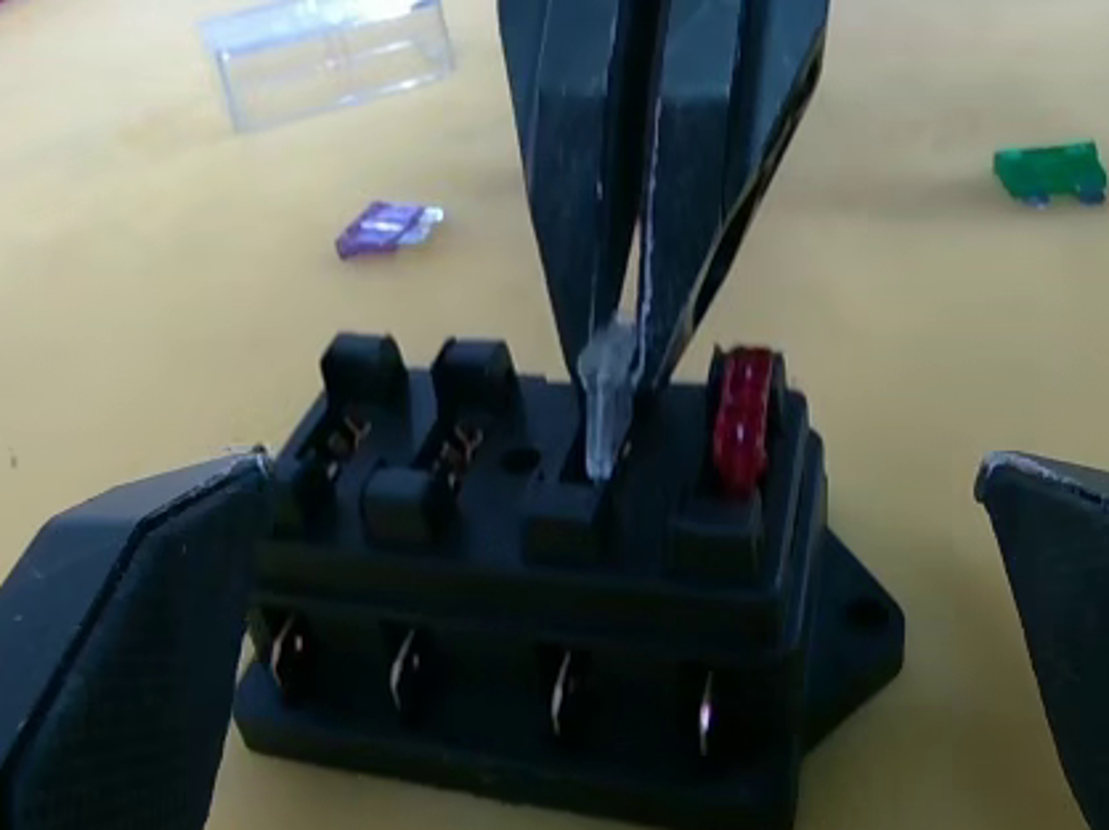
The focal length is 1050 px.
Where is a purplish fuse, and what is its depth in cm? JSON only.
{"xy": [388, 232], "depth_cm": 22.6}
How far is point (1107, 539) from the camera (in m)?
0.079
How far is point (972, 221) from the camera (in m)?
0.196
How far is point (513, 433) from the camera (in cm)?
12.3
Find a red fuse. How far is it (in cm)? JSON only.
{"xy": [741, 417], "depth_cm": 10.3}
